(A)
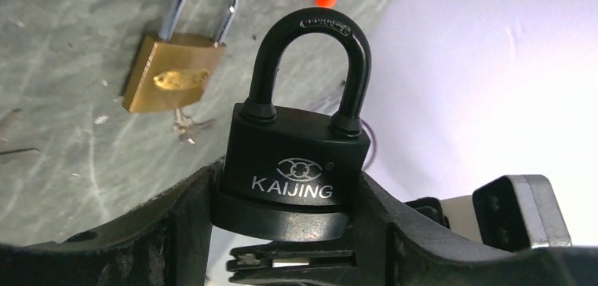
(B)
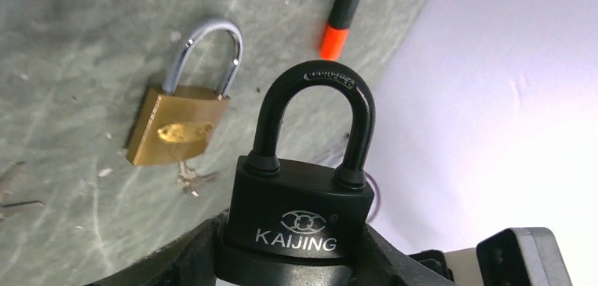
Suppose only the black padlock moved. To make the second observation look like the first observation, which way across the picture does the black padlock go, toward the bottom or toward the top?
toward the top
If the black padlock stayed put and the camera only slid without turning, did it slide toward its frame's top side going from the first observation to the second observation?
yes
